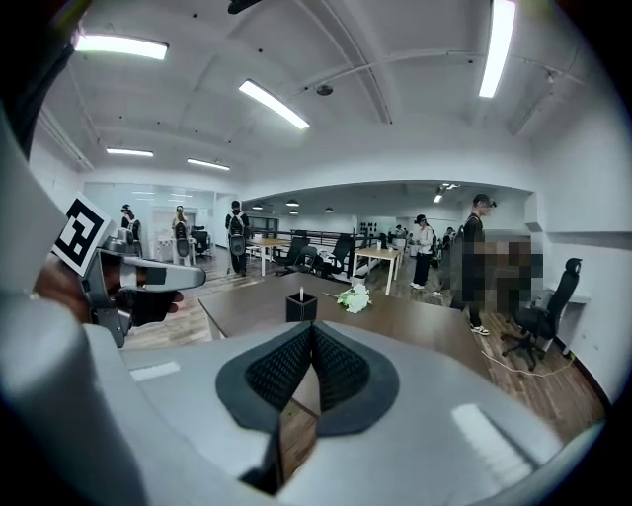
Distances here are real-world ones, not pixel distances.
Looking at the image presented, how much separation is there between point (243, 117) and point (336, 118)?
209.3cm

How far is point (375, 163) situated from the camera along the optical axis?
99.90 inches

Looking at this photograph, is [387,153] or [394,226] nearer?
[387,153]

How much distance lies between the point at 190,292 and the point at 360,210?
15.747 feet

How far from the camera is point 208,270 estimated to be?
3.25 metres

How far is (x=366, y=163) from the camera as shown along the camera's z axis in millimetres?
2635

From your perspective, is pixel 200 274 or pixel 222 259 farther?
pixel 222 259

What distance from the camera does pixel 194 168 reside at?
3.71 m

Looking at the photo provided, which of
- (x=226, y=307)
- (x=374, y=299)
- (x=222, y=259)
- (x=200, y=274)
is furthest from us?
(x=222, y=259)

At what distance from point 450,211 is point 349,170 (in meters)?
3.96

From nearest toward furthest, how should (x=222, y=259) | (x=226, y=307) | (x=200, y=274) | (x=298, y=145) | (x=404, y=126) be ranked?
(x=200, y=274)
(x=226, y=307)
(x=404, y=126)
(x=298, y=145)
(x=222, y=259)

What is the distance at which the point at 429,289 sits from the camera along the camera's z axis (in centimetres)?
272.7

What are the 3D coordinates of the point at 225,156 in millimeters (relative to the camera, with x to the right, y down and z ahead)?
(-3062, -3239, 4243)

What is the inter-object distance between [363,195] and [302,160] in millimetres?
2163

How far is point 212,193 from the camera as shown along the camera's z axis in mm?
4493

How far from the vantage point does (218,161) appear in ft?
14.05

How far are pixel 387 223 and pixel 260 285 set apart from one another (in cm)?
460.8

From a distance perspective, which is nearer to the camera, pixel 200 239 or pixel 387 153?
pixel 387 153

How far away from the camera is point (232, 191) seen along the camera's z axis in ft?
16.12

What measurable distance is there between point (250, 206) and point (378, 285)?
516.5cm

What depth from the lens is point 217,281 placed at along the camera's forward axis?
2.67m

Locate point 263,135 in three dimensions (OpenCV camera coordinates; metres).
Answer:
(-1.373, -3.086, 3.350)

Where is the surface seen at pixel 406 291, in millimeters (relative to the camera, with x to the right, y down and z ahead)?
(1859, 827, 2676)
